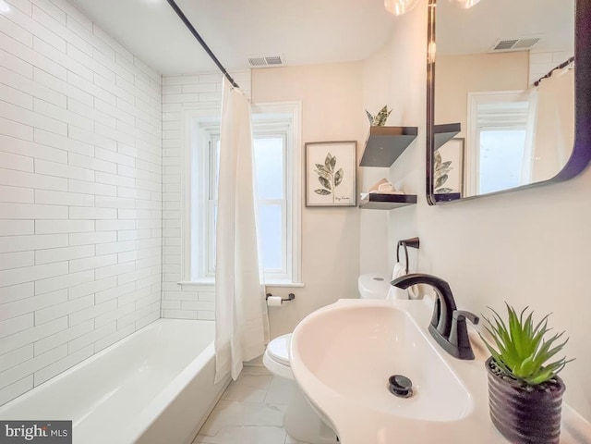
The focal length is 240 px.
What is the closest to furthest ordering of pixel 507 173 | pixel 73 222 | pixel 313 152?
pixel 507 173 → pixel 73 222 → pixel 313 152

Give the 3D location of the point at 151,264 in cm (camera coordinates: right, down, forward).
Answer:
(-118, 35, 199)

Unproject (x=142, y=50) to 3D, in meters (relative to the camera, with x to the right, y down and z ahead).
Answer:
(-1.12, -1.26, 1.77)

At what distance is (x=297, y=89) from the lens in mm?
1925

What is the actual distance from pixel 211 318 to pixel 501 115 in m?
2.16

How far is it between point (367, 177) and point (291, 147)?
2.22ft

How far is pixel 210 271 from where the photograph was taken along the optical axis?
2.19 meters

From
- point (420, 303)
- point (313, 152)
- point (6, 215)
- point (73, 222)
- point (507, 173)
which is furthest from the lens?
point (313, 152)

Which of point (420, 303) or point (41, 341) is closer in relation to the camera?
point (420, 303)

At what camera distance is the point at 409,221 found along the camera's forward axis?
1.25 m

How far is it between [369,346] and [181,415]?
1.06m

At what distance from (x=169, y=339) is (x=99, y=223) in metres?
1.04

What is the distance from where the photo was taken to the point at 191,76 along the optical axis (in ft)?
6.71

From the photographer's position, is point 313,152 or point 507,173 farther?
point 313,152

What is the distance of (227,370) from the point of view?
1615mm

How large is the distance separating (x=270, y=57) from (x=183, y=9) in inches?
24.1

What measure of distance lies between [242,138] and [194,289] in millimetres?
1302

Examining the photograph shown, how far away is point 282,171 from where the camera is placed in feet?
6.93

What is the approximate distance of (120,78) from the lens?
172 centimetres

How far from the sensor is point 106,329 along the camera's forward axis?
5.28 feet

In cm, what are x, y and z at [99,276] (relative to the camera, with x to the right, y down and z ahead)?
(-127, 35, 155)

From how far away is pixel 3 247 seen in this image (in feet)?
3.58
